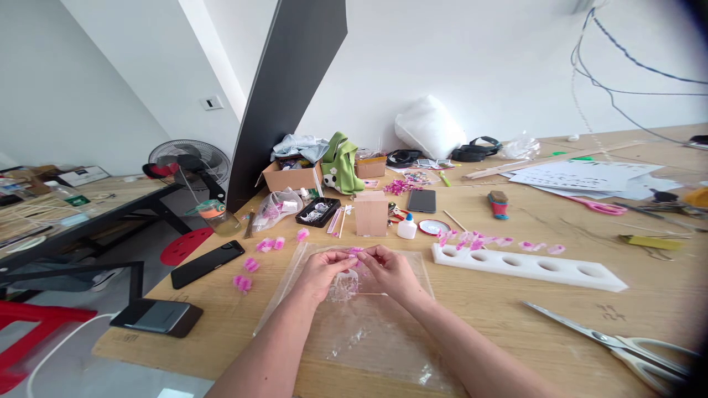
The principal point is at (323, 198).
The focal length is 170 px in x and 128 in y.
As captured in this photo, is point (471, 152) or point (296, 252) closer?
point (296, 252)

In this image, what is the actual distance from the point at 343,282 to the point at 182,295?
1.201 feet

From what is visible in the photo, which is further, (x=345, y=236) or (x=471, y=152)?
(x=471, y=152)

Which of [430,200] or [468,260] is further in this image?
[430,200]

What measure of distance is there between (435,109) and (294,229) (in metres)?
1.050

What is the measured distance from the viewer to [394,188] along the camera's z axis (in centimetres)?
67.3

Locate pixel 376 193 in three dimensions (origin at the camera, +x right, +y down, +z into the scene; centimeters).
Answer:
(19.9, -2.5, 64.7)

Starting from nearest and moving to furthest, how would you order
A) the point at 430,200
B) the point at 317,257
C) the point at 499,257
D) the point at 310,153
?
the point at 317,257 < the point at 499,257 < the point at 430,200 < the point at 310,153

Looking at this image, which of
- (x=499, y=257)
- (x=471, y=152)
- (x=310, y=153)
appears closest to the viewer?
(x=499, y=257)

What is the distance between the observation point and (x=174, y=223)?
1277 millimetres

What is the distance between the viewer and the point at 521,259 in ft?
1.091

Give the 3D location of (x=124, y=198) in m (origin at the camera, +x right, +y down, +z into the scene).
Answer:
(-1.187, -0.002, 1.033)

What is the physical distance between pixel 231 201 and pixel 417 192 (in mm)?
662

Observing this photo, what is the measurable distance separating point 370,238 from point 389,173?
20.73 inches

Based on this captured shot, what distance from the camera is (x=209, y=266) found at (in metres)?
0.452

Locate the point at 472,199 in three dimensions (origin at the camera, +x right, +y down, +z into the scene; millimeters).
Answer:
(492, 4, 572)

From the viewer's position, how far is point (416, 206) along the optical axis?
559mm

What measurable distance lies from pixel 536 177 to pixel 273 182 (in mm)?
972

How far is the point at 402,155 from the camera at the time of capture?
0.993 metres

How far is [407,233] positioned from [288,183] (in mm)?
444

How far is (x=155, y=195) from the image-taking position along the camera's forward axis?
3.517ft

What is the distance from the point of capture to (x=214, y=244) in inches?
20.66

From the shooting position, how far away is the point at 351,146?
0.648 metres
